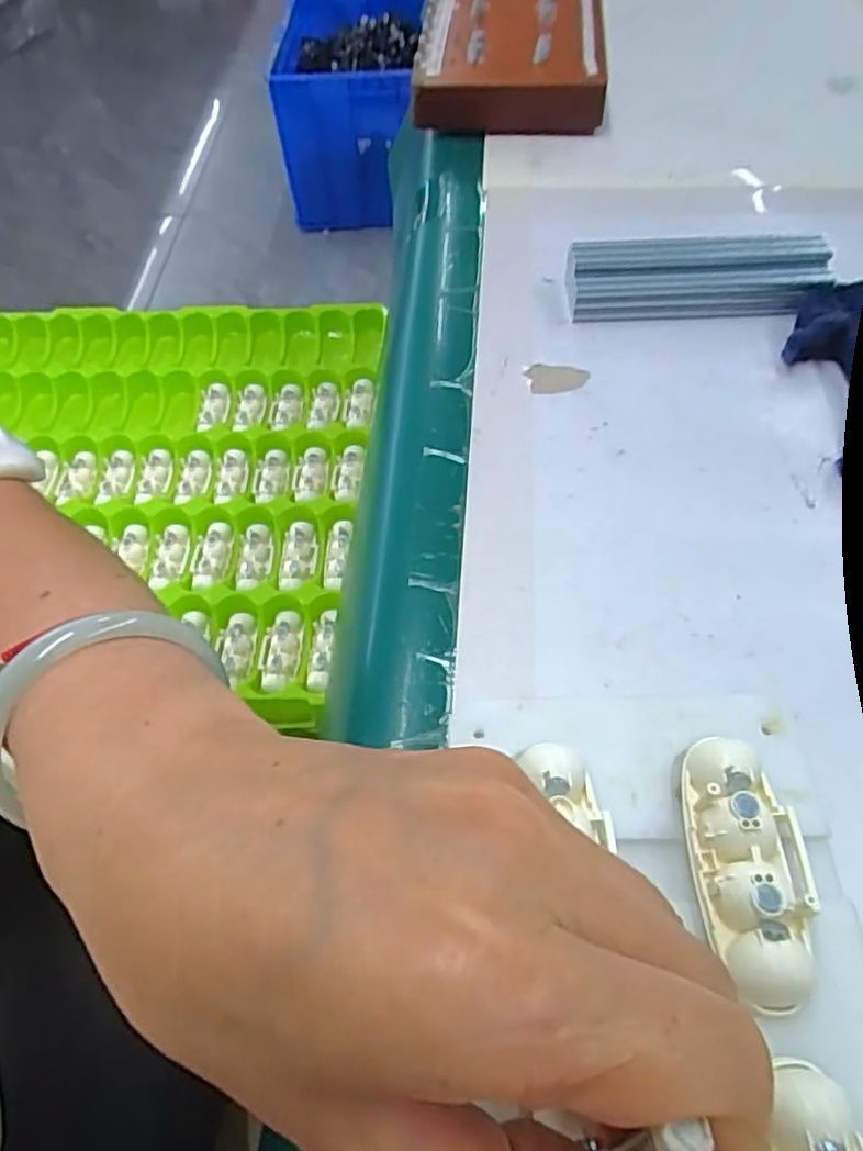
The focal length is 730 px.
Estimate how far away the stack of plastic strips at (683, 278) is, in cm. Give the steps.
Edge pixels: (565, 285), (834, 275)
Physical span: about 12.7 cm
Span in the image = sqrt((834 - 565)^2 + (285 - 275)^2) = 269 px
Depth = focal length * physical span / span in the image = 730 * 12.7 / 269 = 34.5 cm
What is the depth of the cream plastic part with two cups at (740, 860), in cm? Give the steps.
Edge pixels: (719, 737), (786, 1016)
Physical span: about 7.0 cm
Span in the image = sqrt((786 - 719)^2 + (1016 - 737)^2) = 287 px
Depth = focal length * physical span / span in the image = 730 * 7.0 / 287 = 17.8 cm
